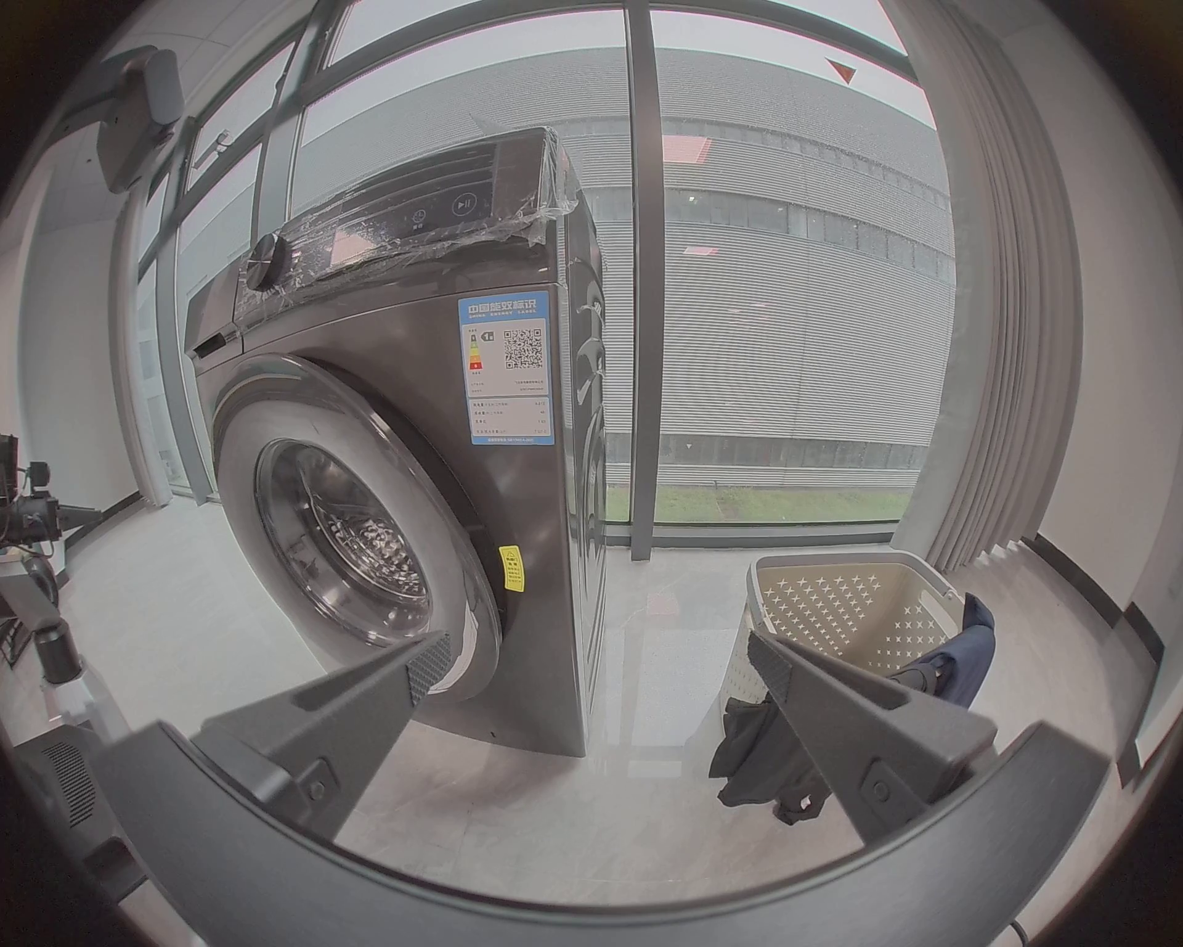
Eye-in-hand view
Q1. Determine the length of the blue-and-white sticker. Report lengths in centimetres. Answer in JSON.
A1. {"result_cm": 10.6}

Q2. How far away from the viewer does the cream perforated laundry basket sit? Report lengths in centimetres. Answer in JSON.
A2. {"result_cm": 48.9}

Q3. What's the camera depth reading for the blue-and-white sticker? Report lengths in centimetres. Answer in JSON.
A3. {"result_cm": 20.4}

